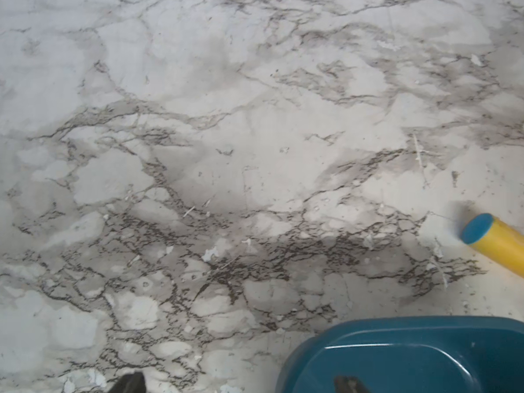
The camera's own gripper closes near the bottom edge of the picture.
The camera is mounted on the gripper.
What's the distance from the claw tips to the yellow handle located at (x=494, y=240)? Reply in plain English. Estimated at 8.6 inches.
